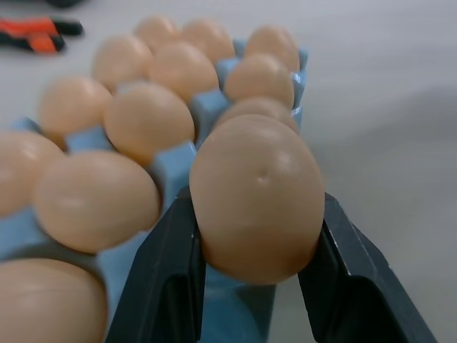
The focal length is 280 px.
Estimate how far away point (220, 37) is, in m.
0.199
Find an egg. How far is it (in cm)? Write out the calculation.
Pixel: (258, 193)
Endpoints: (195, 212), (323, 186)
Apparent span = sqrt((323 - 195)^2 + (212 - 186)^2) = 131 px
Physical span ≈ 3.3 cm
Depth = focal length * physical span / apparent span = 280 * 3.3 / 131 = 7.1 cm
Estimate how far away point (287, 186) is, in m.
0.065
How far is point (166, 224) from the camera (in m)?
0.067
